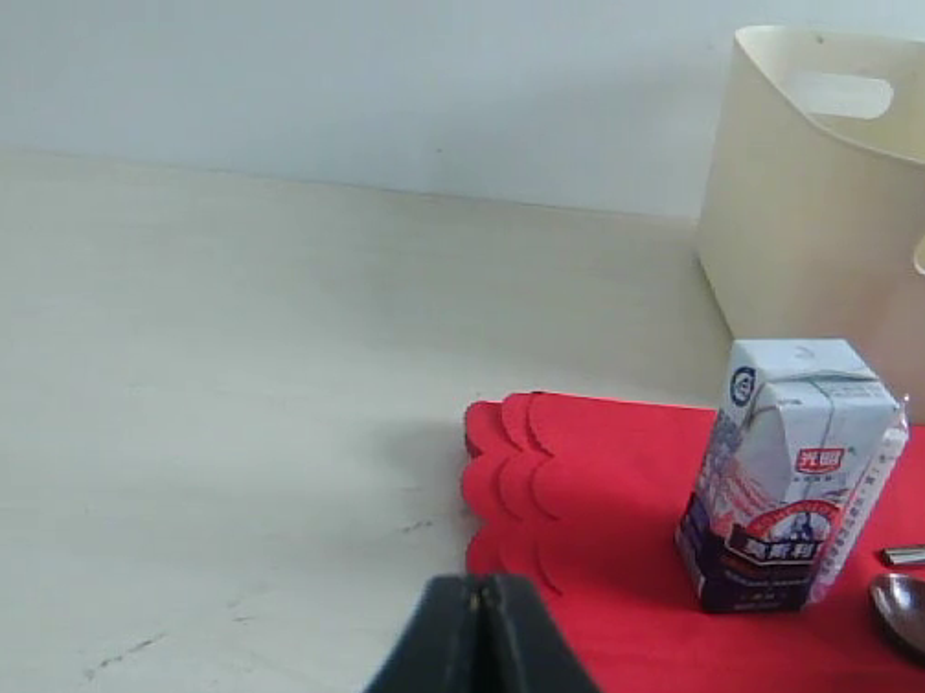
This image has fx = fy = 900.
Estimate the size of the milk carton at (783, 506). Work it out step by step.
Real size ≈ 10.5 cm
Edge pixels: (753, 608), (834, 341)
Size in pixels = √((834 - 753)² + (608 - 341)²) = 279 px
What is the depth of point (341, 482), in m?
0.407
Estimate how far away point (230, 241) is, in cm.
58.9
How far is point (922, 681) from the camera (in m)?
0.334
